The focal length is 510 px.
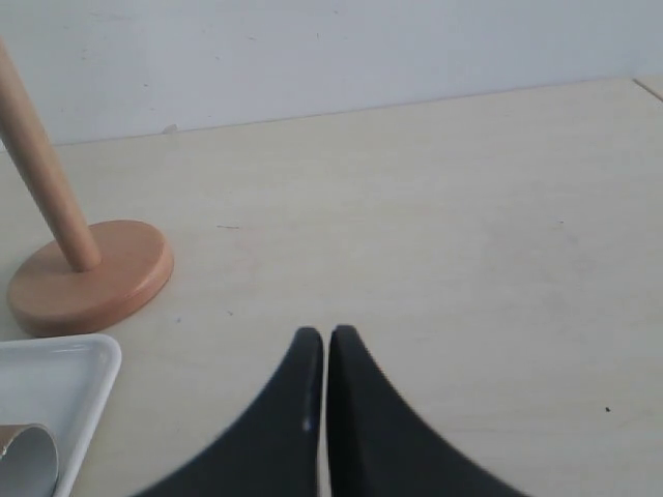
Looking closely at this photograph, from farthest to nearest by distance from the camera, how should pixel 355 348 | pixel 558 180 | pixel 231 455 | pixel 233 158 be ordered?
1. pixel 233 158
2. pixel 558 180
3. pixel 355 348
4. pixel 231 455

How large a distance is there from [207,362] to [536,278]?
24.0 centimetres

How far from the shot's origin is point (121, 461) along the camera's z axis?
0.30 meters

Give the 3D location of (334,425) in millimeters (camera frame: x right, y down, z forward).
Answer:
(1, 38, 98)

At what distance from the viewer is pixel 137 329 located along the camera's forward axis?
1.256 feet

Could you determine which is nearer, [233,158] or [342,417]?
[342,417]

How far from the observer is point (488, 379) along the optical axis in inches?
12.12

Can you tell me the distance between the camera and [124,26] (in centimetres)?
59.1

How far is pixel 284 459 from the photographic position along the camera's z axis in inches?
2.61

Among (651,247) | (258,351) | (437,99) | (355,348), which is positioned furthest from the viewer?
(437,99)

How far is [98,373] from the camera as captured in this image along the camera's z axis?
1.140ft

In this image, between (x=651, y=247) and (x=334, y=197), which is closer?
(x=651, y=247)

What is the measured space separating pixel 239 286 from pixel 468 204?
0.702ft

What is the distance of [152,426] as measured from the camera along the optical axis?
12.31 inches

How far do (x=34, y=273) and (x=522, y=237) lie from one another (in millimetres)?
397

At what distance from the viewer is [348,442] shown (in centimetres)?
7.6

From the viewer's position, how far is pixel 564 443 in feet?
0.89

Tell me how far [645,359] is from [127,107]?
23.86 inches

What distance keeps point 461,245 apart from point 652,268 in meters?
0.13

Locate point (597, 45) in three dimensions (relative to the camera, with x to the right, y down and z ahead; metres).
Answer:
(0.314, -0.214, 0.607)

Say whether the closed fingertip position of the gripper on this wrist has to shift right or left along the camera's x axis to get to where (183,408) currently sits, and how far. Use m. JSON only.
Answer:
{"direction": "left", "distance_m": 0.091}

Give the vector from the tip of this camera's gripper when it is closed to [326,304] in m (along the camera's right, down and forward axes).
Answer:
(-0.002, 0.026, 0.257)

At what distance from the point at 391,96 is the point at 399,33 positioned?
7.7 cm

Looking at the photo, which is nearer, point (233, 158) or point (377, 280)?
point (377, 280)

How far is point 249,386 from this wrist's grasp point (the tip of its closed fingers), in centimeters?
22.4

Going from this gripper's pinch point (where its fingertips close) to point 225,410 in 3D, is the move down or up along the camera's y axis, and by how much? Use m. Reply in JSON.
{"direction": "down", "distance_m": 0.081}

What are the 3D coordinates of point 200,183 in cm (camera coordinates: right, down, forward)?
(-14.0, -4.7, 55.3)
